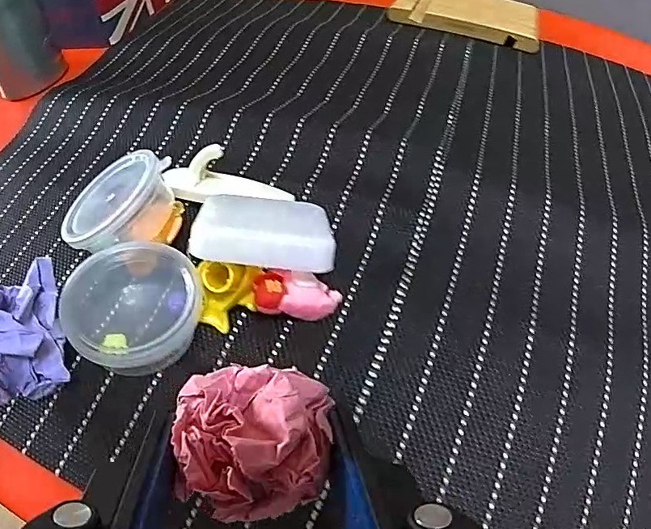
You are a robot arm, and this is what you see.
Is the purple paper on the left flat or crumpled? Crumpled up
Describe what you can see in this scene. A gripper at the bottom of the view is around a crumpled pink paper ball, above a black mat with white dashed stripes on an orange-red surface. To the left are two clear lidded tubs, a whitish box-like item, some small colorful toys and a crumpled purple paper. A wooden object lies at the far edge of the mat.
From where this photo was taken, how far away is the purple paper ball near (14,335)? approx. 0.16 m
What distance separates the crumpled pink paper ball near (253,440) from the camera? approx. 0.10 m
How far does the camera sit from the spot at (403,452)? approx. 0.17 m
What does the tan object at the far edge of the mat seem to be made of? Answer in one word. Wood
